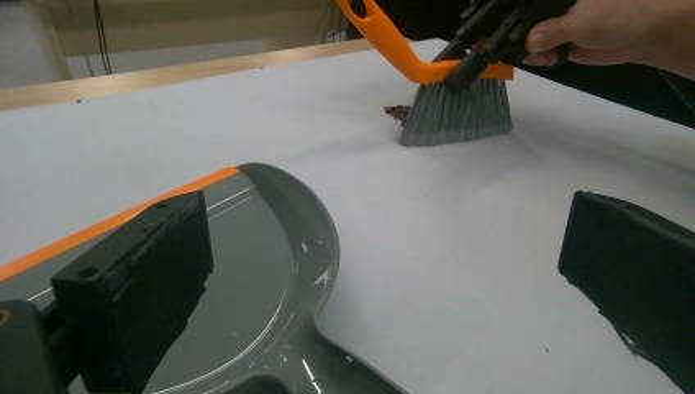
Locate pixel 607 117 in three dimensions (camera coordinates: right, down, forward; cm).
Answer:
(34.4, -10.6, 46.7)

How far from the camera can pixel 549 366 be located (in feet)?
0.602

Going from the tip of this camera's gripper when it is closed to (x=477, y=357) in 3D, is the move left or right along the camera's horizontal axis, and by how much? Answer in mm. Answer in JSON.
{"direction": "right", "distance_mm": 58}

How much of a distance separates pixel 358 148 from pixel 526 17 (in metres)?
0.180

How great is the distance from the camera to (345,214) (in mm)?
256

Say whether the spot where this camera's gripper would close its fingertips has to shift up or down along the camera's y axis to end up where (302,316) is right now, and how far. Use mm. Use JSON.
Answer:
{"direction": "down", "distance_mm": 56}

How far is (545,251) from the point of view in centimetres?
25.2

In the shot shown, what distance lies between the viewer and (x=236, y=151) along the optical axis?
300 mm

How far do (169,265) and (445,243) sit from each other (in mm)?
205

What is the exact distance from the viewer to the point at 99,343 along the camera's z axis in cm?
5.6

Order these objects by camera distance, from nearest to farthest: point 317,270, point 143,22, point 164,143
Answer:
point 317,270 → point 164,143 → point 143,22

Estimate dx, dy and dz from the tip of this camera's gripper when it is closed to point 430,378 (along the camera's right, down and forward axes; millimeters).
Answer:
(30, 86, 60)

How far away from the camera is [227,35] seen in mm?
1497

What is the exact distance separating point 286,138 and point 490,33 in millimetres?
220

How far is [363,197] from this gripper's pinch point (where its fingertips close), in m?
0.162

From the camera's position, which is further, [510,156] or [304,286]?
[510,156]

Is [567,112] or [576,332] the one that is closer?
[576,332]

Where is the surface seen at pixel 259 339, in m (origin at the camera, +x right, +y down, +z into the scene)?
(-0.044, 0.070, 0.176)

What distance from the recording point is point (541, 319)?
0.207 meters

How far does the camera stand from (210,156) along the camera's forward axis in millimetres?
290

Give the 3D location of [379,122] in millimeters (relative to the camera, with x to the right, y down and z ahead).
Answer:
(34, -79, 375)

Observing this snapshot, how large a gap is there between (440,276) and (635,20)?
0.280m

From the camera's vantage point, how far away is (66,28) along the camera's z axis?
1175 millimetres

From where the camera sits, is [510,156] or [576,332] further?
[510,156]

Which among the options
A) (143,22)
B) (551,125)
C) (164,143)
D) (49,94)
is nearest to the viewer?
(164,143)

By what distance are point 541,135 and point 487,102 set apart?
3.50 inches
